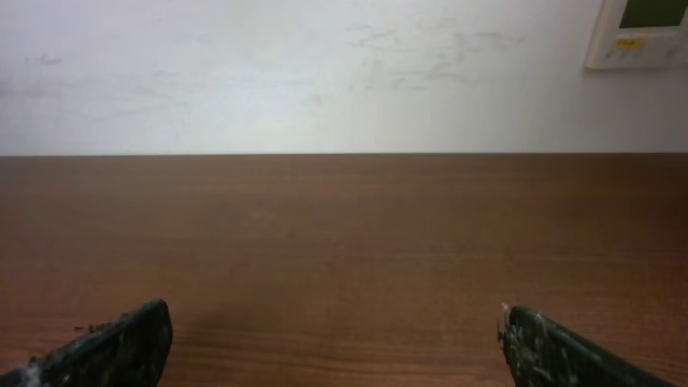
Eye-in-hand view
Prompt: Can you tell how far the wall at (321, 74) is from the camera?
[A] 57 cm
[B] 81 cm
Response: A

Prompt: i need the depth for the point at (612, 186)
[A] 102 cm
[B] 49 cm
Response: B

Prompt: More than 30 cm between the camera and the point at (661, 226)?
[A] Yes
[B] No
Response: A

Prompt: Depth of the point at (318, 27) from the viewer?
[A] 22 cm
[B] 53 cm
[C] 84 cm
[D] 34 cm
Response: B

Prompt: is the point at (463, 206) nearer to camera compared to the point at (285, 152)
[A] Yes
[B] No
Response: A

